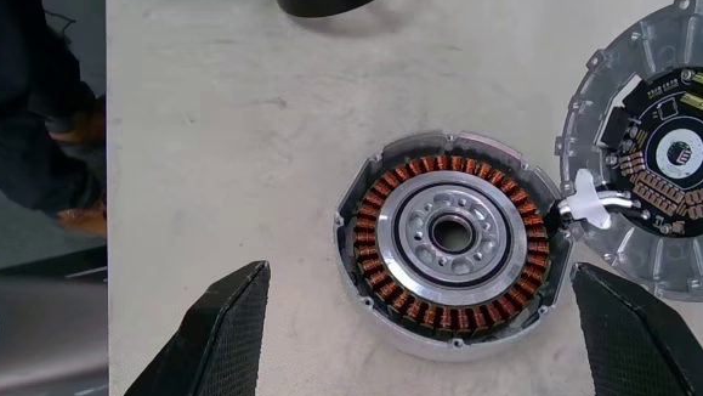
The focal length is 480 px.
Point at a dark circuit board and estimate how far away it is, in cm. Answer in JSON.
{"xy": [684, 135], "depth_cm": 14.5}
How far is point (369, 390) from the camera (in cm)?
17.9
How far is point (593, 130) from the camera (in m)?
0.17
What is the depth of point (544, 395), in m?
0.18
